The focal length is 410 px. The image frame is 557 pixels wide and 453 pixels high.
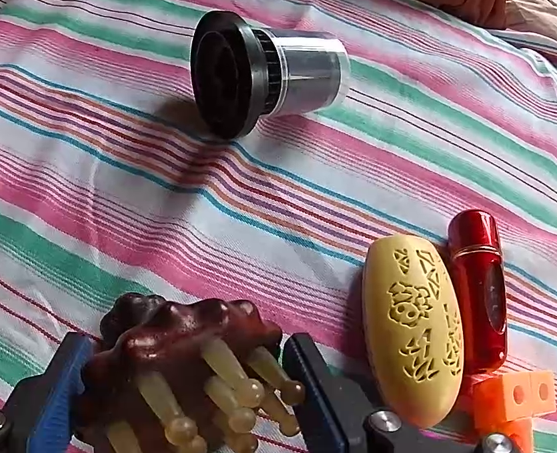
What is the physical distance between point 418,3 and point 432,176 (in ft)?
0.674

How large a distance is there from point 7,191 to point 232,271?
0.107m

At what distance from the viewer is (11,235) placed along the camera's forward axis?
14.2cm

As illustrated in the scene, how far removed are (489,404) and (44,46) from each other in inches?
11.46

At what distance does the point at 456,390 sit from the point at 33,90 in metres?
0.240

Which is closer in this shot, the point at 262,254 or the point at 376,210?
the point at 262,254

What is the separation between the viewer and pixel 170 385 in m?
0.093

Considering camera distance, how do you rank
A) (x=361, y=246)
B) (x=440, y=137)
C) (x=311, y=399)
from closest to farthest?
(x=311, y=399) → (x=361, y=246) → (x=440, y=137)

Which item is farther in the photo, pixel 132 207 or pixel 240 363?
pixel 132 207

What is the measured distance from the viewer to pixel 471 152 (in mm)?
229

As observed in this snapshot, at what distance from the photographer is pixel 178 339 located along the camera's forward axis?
94 millimetres

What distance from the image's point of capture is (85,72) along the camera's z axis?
0.196m

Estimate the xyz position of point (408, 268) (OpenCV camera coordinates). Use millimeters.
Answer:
(50, 16, 151)

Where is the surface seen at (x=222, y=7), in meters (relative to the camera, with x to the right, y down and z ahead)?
(-0.031, -0.148, 0.248)

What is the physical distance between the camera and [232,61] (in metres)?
0.163

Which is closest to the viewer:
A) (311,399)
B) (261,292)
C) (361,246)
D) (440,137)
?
(311,399)

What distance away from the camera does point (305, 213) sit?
181mm

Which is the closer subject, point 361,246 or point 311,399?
point 311,399

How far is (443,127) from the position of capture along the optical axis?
0.233 metres

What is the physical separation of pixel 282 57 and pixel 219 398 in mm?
136

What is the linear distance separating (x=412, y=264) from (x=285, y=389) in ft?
0.256

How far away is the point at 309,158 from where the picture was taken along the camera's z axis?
196 mm

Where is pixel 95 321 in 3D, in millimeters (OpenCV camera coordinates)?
(-66, 35, 135)
